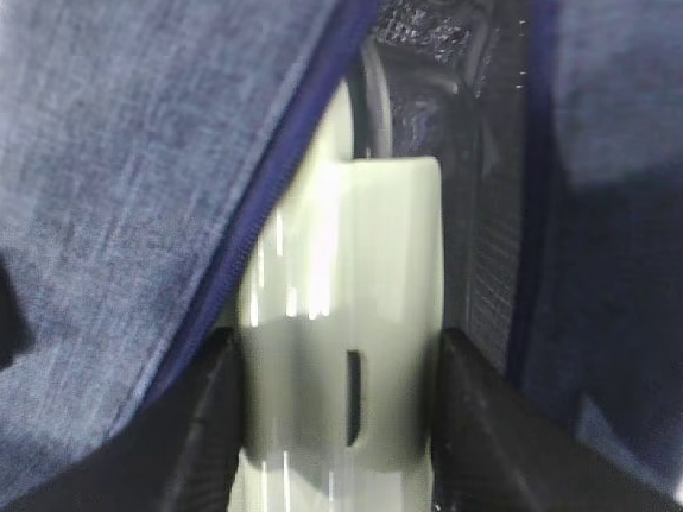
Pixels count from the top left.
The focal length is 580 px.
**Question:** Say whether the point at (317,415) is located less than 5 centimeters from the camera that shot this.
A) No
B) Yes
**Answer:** A

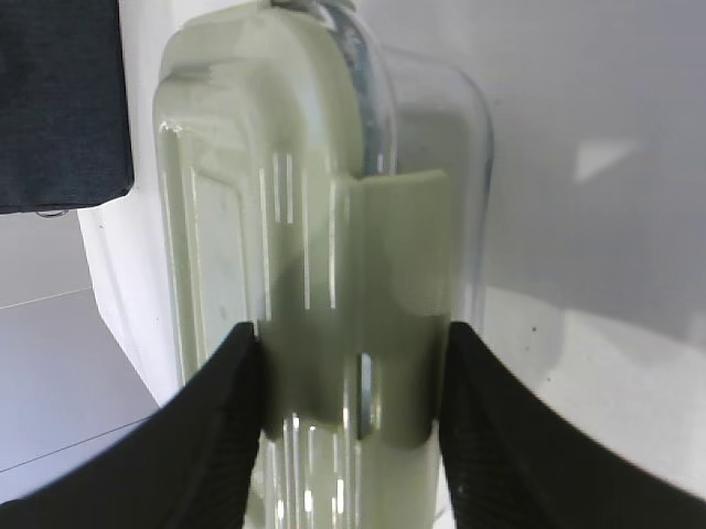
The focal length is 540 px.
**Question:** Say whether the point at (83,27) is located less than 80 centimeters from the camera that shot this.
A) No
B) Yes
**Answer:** B

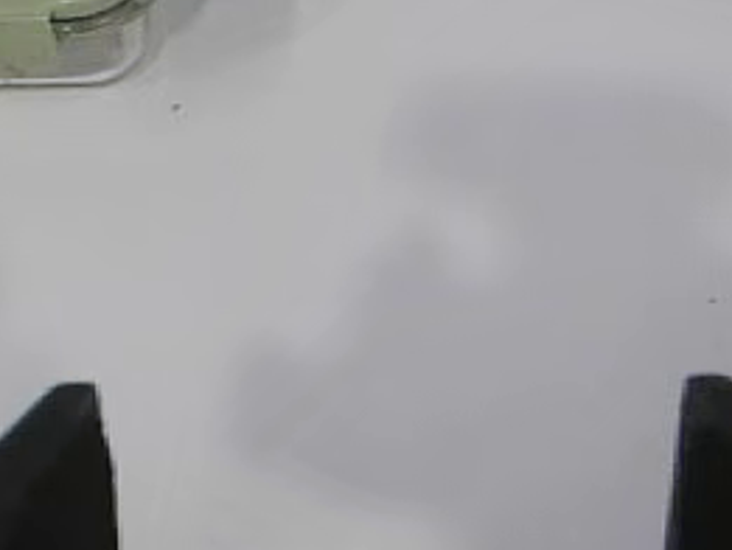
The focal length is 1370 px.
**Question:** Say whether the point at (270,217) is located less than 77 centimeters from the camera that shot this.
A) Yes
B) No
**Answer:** A

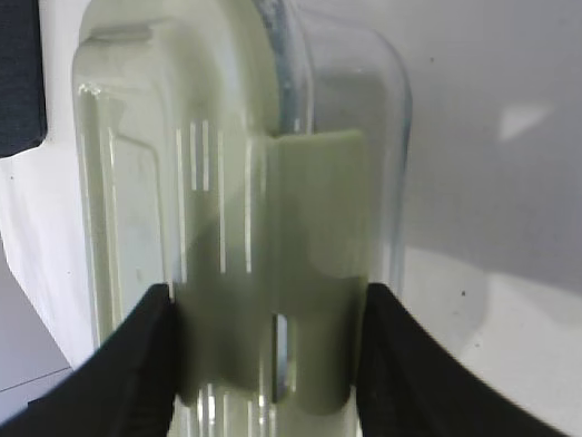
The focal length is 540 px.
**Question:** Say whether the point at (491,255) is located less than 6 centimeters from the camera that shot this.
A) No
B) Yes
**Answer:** A

